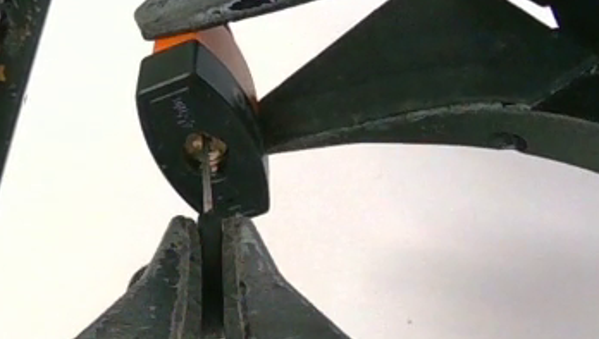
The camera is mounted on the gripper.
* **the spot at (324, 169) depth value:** 19 in
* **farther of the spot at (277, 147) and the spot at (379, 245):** the spot at (379, 245)
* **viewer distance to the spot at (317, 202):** 18 in
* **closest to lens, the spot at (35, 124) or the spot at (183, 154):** the spot at (183, 154)
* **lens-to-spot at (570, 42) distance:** 7 in
